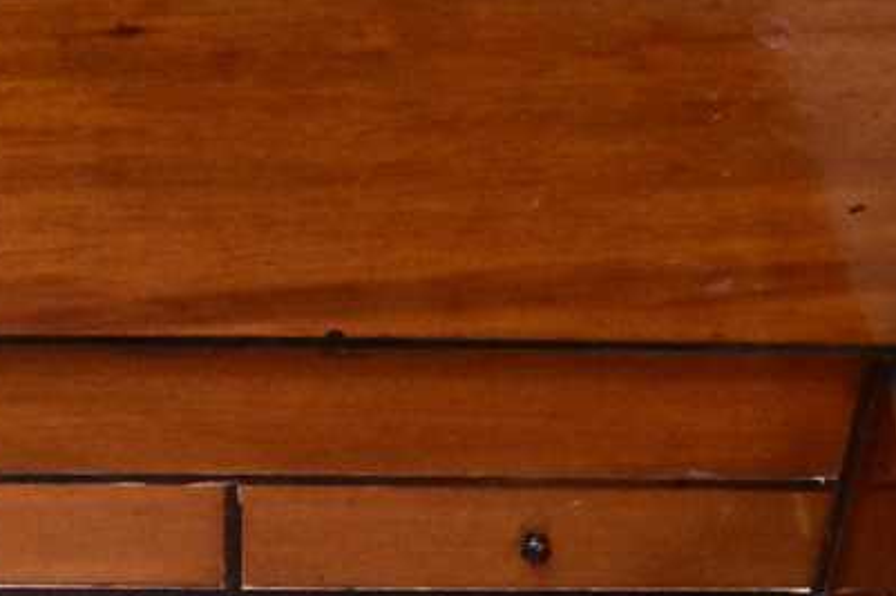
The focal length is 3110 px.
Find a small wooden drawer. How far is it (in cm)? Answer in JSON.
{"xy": [532, 541], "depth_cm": 143.3}
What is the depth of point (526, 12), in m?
1.253
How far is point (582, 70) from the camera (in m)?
1.269
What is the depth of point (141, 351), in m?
1.371
